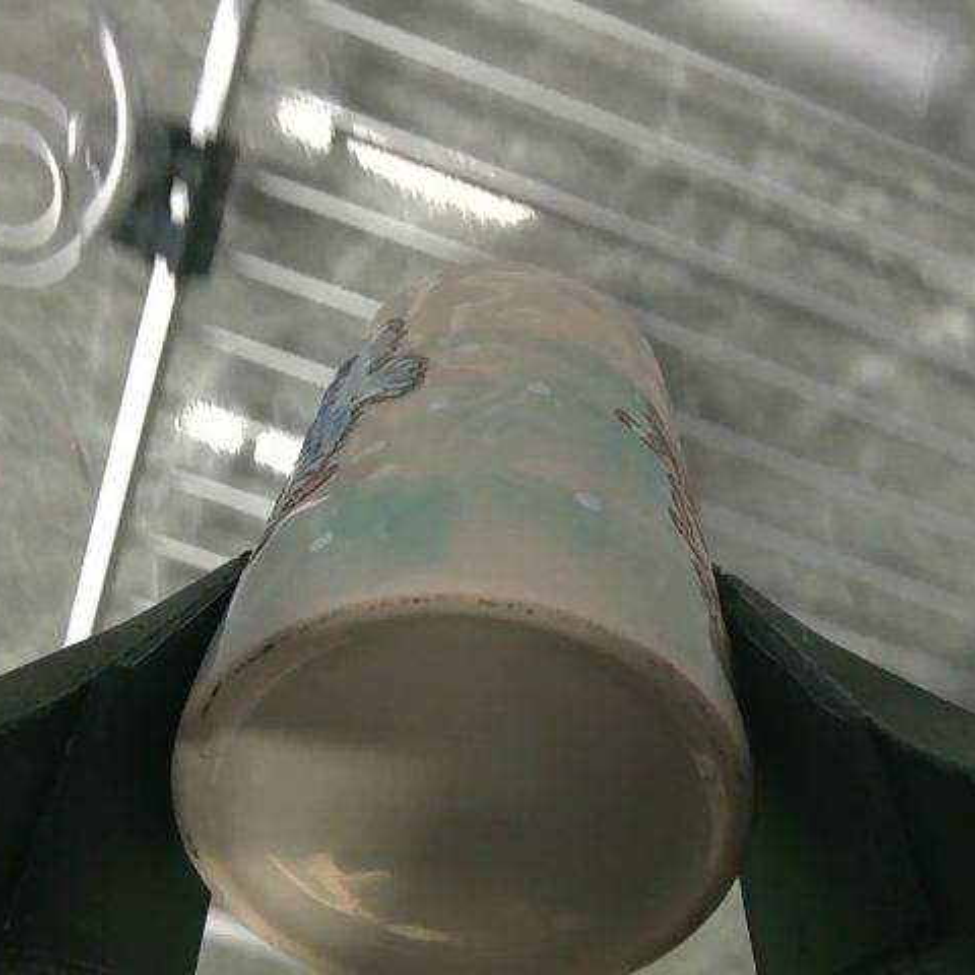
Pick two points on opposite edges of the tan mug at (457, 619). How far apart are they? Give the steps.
Real size ≈ 6.5 cm
Endpoints: (226, 619), (720, 619)
Size in the image = 720 − 226 = 494 px
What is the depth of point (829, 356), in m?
0.279
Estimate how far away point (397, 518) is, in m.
0.097
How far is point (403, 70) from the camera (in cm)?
25.5
